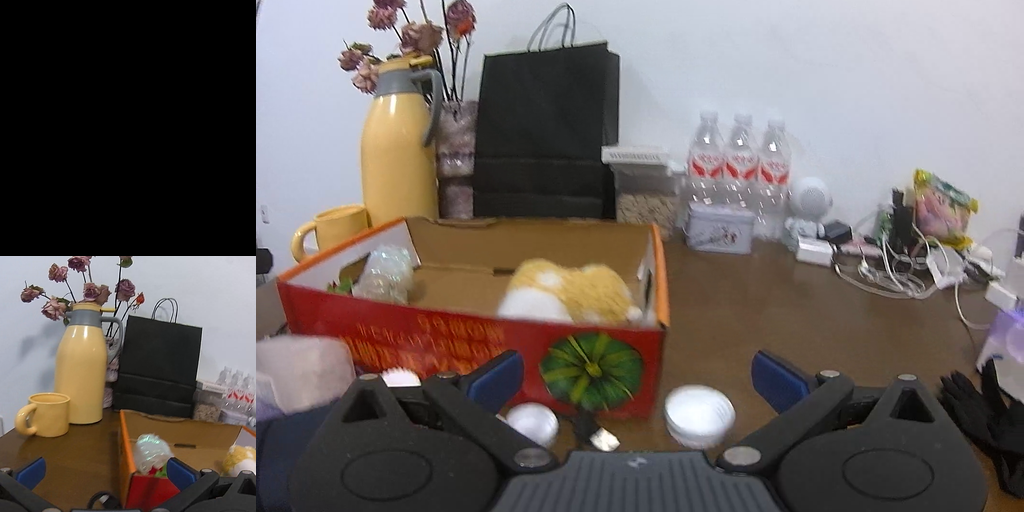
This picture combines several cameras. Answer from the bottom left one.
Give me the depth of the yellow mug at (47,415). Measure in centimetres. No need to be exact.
The z-distance from the camera to the yellow mug at (47,415) is 35 cm.
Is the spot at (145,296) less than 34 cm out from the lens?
No.
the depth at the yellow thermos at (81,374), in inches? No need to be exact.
The yellow thermos at (81,374) appears at a camera distance of 17 in.
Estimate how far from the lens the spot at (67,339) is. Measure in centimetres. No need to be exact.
From the viewpoint of this photo, the spot at (67,339) is 44 cm away.
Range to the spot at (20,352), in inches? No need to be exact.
From where the picture was taken, the spot at (20,352) is about 28 in away.
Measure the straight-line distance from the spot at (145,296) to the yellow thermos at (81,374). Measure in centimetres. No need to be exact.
The spot at (145,296) and the yellow thermos at (81,374) are 44 cm apart.
